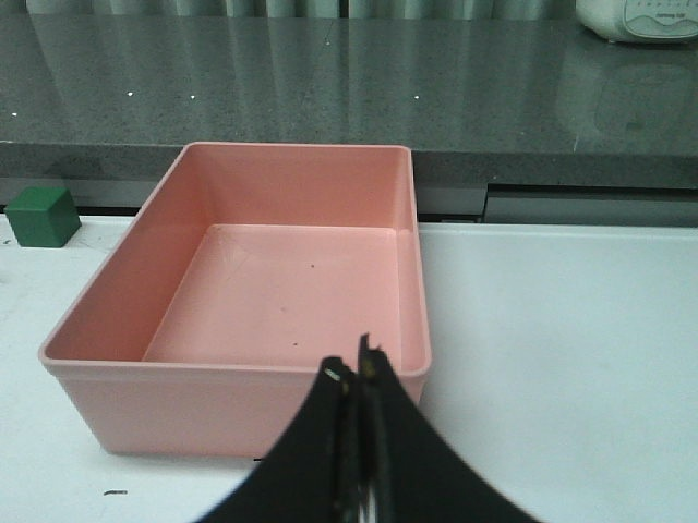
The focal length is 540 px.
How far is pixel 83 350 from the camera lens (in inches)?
14.61

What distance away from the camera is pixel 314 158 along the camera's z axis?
0.573m

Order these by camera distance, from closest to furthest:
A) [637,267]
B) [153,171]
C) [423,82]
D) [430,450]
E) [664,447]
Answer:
[430,450] < [664,447] < [637,267] < [153,171] < [423,82]

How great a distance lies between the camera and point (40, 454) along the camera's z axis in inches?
15.27

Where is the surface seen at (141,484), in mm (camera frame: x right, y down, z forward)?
(-139, 161, 370)

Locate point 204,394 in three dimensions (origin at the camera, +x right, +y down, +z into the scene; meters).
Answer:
(-0.087, 0.091, 0.334)

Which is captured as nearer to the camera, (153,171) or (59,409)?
(59,409)

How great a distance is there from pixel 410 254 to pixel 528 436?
0.532 feet

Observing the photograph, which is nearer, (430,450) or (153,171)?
(430,450)

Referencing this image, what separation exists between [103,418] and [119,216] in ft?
1.191

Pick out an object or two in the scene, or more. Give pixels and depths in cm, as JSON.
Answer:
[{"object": "pink bin", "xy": [245, 376], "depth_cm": 32.1}]

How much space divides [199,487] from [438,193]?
1.327 feet

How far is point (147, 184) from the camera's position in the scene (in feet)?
2.070

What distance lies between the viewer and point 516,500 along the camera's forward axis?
0.358 metres

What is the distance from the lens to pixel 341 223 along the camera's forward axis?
62.0cm

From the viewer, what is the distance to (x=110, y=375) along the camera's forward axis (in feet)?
1.070

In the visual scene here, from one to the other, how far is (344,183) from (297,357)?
0.214 metres

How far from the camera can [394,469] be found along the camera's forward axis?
7.3 centimetres
